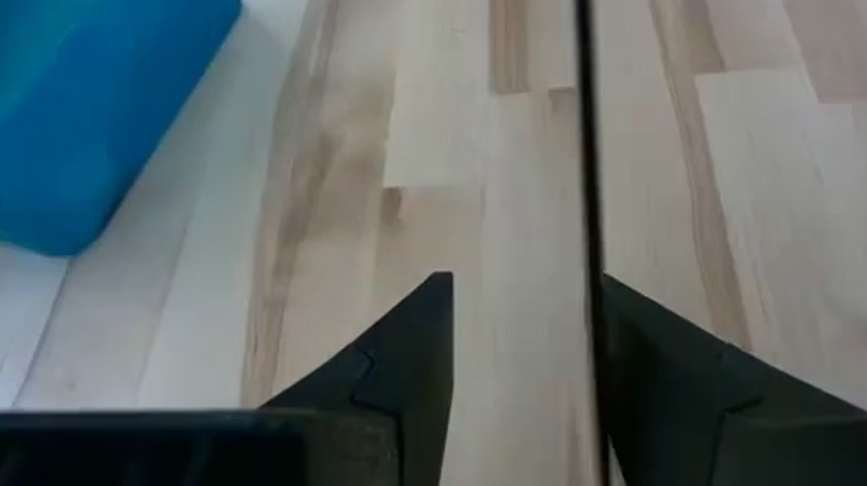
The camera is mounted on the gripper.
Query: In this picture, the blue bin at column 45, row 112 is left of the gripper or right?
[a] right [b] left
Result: b
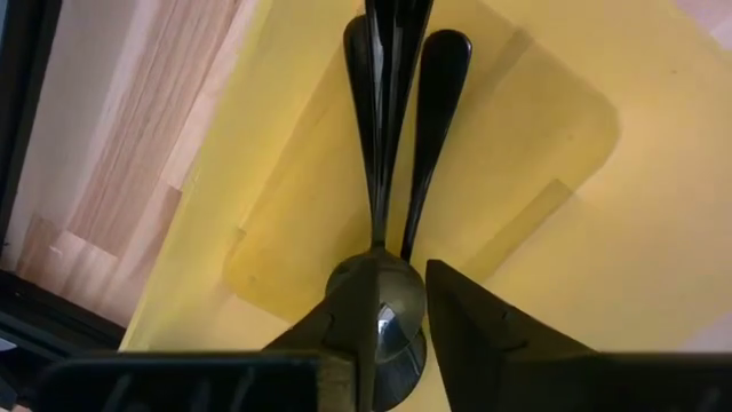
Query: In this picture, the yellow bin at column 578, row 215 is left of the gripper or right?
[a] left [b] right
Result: b
